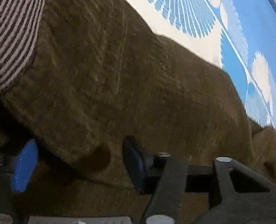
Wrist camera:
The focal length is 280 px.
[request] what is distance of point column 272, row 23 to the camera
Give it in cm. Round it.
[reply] 90 cm
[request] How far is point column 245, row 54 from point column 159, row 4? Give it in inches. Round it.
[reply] 12 in
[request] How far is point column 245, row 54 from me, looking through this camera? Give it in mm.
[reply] 568 mm
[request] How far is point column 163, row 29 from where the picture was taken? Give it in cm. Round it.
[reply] 33 cm
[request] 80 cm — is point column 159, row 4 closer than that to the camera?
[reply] yes
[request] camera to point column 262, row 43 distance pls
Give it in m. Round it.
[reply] 0.72 m
